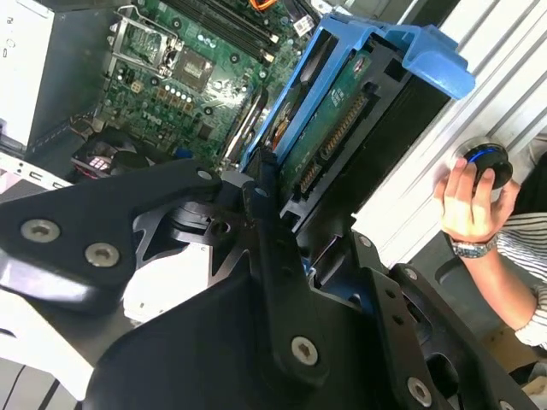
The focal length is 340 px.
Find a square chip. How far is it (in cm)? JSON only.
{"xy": [194, 68], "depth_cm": 41.3}
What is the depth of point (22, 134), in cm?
31.4
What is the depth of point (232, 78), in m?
0.420
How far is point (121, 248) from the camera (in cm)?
7.0
